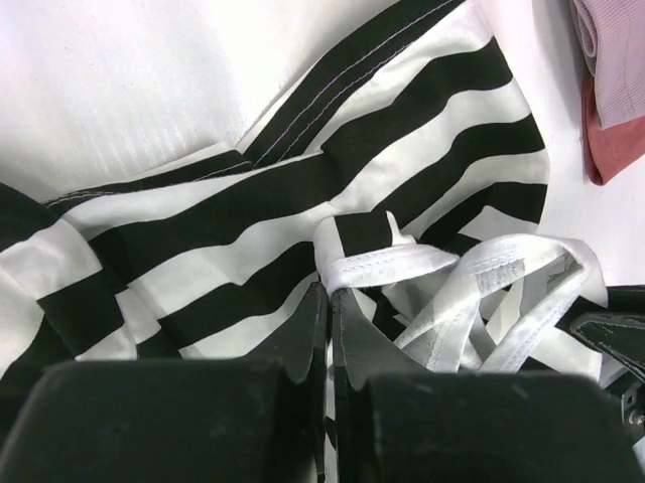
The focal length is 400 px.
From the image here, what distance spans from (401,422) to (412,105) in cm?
16.7

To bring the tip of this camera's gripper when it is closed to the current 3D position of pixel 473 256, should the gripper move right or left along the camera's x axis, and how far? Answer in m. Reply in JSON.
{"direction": "right", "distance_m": 0.060}

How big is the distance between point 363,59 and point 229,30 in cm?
5.4

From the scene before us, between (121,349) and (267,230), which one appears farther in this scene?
(267,230)

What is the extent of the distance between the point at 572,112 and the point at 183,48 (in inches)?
8.84

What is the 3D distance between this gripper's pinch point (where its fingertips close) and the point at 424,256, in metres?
0.040

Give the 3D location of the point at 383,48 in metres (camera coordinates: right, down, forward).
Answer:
(0.023, -0.080, 0.163)

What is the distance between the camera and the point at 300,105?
163mm

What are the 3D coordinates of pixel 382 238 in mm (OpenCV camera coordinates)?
(21, -1, 150)

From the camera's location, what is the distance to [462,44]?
0.559 feet

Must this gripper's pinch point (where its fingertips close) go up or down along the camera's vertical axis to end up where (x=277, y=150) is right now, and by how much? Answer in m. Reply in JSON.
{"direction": "up", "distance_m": 0.057}

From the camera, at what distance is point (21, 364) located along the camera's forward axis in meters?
0.130

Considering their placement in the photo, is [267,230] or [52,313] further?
[267,230]

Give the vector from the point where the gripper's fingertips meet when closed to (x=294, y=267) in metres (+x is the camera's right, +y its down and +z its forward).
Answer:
(-0.015, -0.009, 0.016)

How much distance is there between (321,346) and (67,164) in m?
0.115

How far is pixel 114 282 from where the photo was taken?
0.136m

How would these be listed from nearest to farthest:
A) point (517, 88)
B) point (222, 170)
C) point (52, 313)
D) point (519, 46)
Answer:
1. point (52, 313)
2. point (222, 170)
3. point (517, 88)
4. point (519, 46)

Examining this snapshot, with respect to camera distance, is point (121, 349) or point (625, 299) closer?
point (121, 349)

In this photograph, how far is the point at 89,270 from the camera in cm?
12.9

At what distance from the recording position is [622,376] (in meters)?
0.329

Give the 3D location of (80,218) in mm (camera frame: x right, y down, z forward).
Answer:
(-83, -8, 131)

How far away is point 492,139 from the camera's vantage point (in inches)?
7.56

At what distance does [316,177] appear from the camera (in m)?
0.158

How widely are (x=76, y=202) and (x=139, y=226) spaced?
0.021 m

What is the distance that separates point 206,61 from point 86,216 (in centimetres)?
7.2

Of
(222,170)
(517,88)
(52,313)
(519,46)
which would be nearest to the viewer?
(52,313)

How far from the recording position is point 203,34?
0.147 metres
